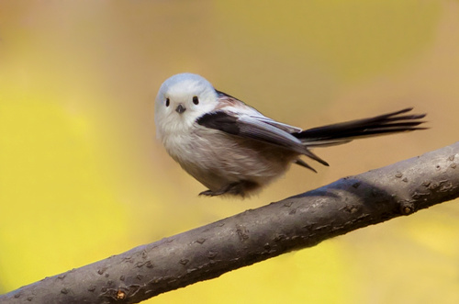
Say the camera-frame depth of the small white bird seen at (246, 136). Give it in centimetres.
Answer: 34.7 centimetres
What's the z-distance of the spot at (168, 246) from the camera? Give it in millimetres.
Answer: 344 millimetres
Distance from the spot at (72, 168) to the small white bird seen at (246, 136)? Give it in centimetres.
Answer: 16.1 centimetres
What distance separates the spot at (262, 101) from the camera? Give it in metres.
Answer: 0.465 metres
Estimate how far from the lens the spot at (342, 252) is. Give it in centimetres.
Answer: 45.7 centimetres
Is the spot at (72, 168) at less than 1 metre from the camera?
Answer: yep
